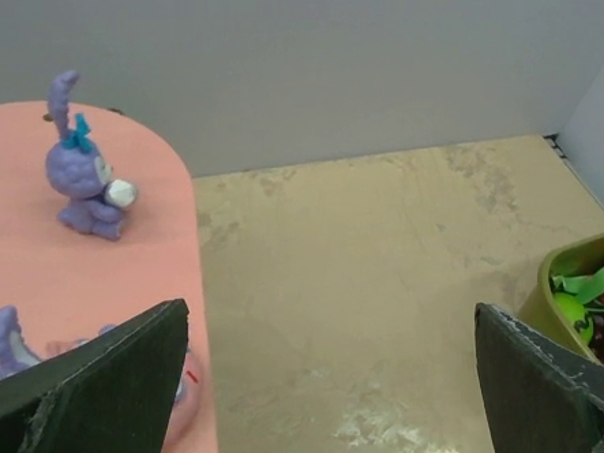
### If you measured straight from the spot at (566, 334) to the spot at (45, 395) with a ruler, what would you get in meters?
About 0.576m.

### Seen from the camera, which is farther off, the spot at (237, 288) or the spot at (123, 239)?
The spot at (237, 288).

### What depth does the camera see the spot at (510, 118) at in meters?
The depth is 0.975m.

### Along the viewing direction, how far away is the spot at (546, 197) in meters?
Looks like 0.927m.

### What distance is the spot at (382, 329) from the camera at in meters?
About 0.714m.

### The spot at (45, 395) — depth in meters?
The spot at (45, 395) sits about 0.085m away.

